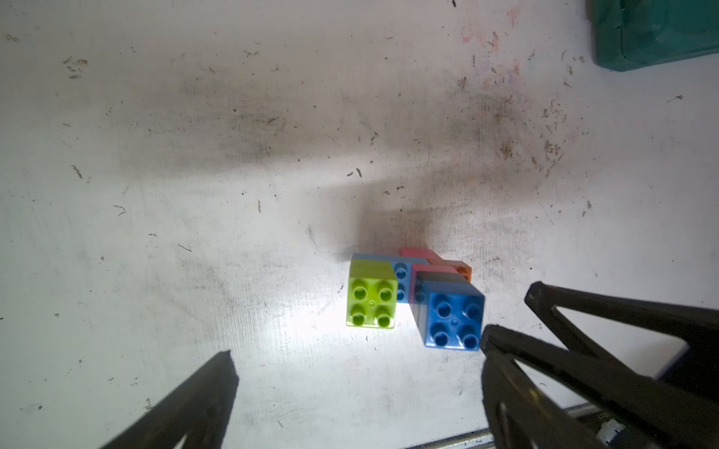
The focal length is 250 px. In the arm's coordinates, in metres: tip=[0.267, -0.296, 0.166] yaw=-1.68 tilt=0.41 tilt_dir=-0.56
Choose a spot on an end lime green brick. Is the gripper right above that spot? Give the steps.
End lime green brick: pixel (373, 279)
Spot straight below the gripper: (328, 263)
Error right in the image: about 0.026 m
Error up in the image: about 0.006 m (as if seen from straight overhead; perspective puts the point's pixel below the landing spot)
Image right, in the arm's axes = (cos(yaw), sin(yaw)) = (cos(-1.68), sin(-1.68)) = (-0.109, -0.994)
Image up, in the arm's axes = (-sin(yaw), cos(yaw)) = (0.994, -0.109)
Move = error right * image right + error up * image up = 0.026 * (-0.109, -0.994) + 0.006 * (0.994, -0.109) = (0.003, -0.026) m
Goal = tip + move = (0.267, -0.296) + (0.003, -0.026) = (0.270, -0.322) m
Distance to move = sqrt(0.003^2 + (-0.026)^2) = 0.026 m
Lined up (within 0.02 m)? 0.026 >= 0.02, so no
